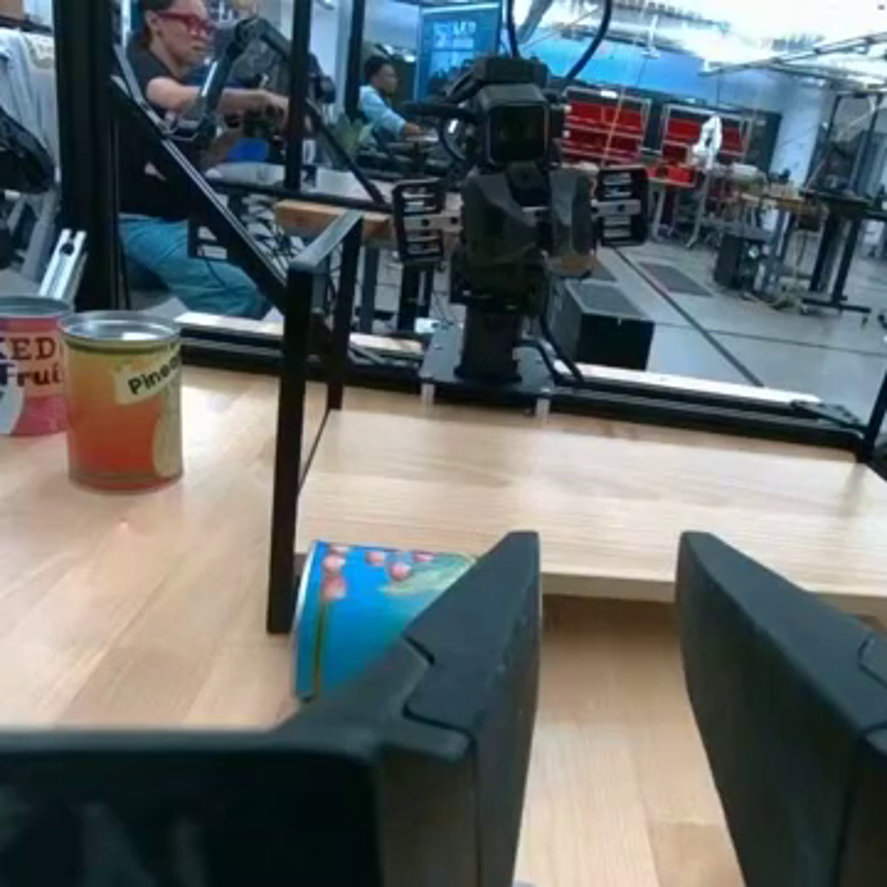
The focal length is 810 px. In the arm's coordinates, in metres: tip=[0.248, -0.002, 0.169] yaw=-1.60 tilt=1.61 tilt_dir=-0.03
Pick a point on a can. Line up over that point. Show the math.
Can: pixel (124, 343)
Going straight down, the gripper lands: below the picture
Error right in the picture ~ -0.244 m
Error up in the picture ~ 0.357 m
Picture right, in the arm's axes = (cos(yaw), sin(yaw)) = (cos(-1.60), sin(-1.60)) = (-0.029, -1.000)
Picture up, in the arm's axes = (-sin(yaw), cos(yaw)) = (1.000, -0.029)
Move = error right * picture right + error up * picture up = -0.244 * (-0.029, -1.000) + 0.357 * (1.000, -0.029) = (0.364, 0.234) m
Target = tip + move = (0.248, -0.002) + (0.364, 0.234) = (0.612, 0.232) m
Length of the move = sqrt(0.364**2 + 0.234**2) = 0.433 m
Lined up before moving (within 0.02 m)? 0.433 >= 0.02, so no
